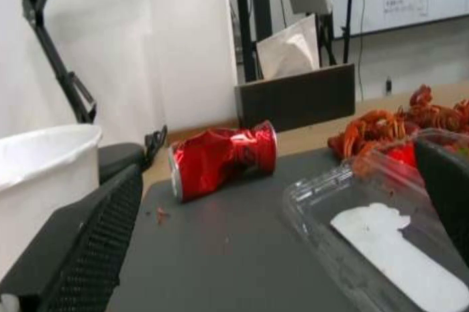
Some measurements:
Checking the box @ (390, 253) against the can @ (221, 157), the one with less depth is the box.
At its longest, the can @ (221, 157) measures roughly 13.8 cm.
